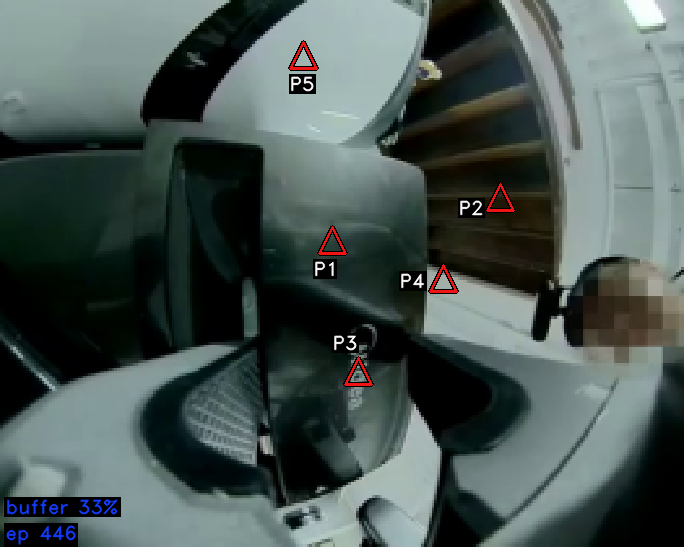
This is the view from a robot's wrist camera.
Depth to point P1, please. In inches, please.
3.6
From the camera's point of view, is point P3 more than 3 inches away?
Yes.
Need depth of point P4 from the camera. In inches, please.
72.7
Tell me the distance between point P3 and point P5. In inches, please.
15.0
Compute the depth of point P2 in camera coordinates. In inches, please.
42.7
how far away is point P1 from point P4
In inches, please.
78.0
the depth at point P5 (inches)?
8.3
